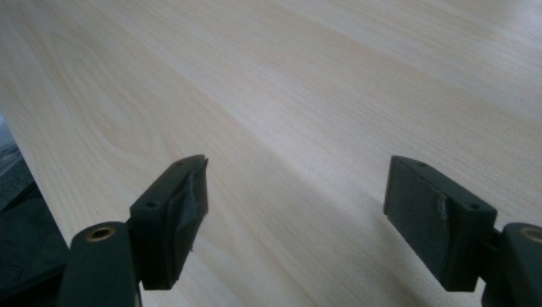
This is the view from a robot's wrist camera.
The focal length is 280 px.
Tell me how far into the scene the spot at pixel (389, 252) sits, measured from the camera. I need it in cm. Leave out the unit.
11.1

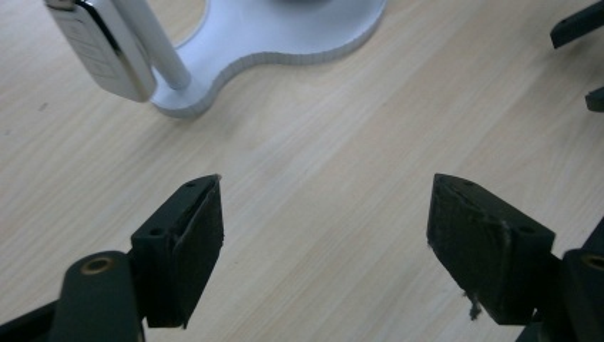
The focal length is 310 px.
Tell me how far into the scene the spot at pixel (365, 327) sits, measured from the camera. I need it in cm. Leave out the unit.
22.1

